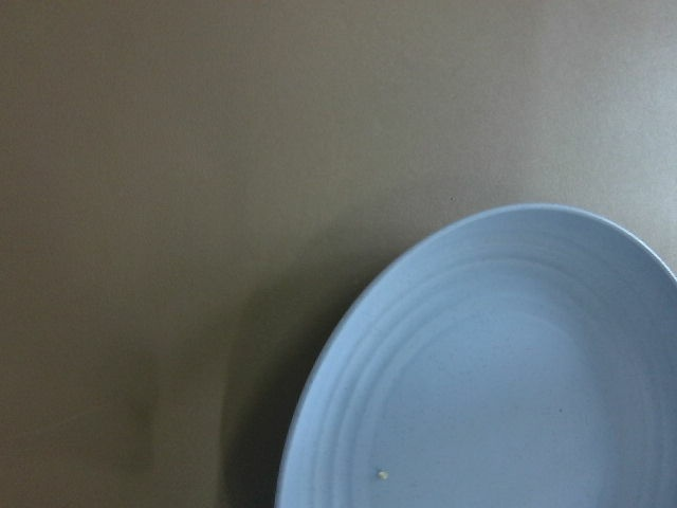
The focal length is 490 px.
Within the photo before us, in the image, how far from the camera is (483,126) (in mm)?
228

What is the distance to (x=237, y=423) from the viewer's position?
18.2 cm

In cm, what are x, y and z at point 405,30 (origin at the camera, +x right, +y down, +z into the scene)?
(2.9, -9.9, 21.4)

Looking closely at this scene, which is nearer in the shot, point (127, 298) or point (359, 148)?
point (127, 298)

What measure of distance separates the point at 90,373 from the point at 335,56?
0.495 feet

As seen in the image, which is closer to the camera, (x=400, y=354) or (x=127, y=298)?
(x=127, y=298)

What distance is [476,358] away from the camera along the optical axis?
8.54 inches

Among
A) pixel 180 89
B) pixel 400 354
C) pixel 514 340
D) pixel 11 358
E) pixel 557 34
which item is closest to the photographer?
pixel 11 358

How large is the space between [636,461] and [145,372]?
23.6 cm

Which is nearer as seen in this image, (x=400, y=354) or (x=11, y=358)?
(x=11, y=358)

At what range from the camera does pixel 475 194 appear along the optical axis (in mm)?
225

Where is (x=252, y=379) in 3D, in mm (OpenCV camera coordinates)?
(-32, 46, 184)

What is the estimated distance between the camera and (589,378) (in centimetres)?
24.0

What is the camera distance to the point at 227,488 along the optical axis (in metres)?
0.180

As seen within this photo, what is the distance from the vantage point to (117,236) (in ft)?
0.556

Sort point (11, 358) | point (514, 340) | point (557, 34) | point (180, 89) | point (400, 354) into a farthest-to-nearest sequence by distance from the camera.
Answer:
point (557, 34) > point (514, 340) > point (400, 354) > point (180, 89) > point (11, 358)

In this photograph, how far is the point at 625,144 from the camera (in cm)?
26.1

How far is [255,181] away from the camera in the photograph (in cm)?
18.8

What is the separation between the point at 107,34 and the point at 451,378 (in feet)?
0.614

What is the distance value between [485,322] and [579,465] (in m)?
0.090

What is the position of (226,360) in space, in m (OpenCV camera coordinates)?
(-0.041, 0.038, 0.181)

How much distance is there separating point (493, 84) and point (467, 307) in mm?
106

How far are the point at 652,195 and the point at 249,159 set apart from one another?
22.0cm
